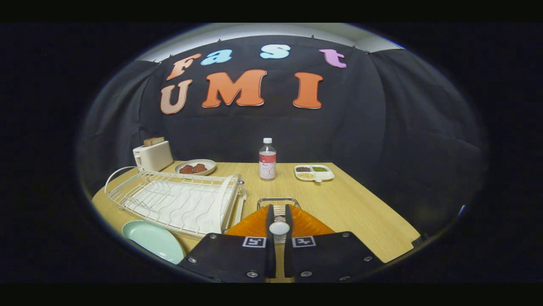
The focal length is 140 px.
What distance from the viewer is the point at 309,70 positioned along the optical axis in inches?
22.91

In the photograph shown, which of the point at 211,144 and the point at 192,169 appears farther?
the point at 211,144

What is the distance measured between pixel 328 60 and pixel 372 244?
0.944m

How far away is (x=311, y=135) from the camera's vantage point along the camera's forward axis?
69.2 centimetres

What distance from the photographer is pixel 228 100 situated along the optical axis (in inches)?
24.68

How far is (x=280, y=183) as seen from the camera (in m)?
0.492

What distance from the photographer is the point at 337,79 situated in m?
0.596

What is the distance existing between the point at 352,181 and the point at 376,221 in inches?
10.42

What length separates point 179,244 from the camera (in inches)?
6.35

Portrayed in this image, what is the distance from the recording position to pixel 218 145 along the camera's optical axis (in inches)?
27.56

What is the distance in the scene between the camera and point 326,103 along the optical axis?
641 millimetres

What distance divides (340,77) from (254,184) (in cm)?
76.8

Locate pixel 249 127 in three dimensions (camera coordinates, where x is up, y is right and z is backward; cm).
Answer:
(18.0, -12.9, -67.4)

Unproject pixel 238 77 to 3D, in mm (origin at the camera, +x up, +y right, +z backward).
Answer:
(482, -189, -590)

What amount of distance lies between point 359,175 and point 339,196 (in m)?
0.487

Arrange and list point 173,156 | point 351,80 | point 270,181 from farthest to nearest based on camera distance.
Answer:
point 173,156, point 351,80, point 270,181

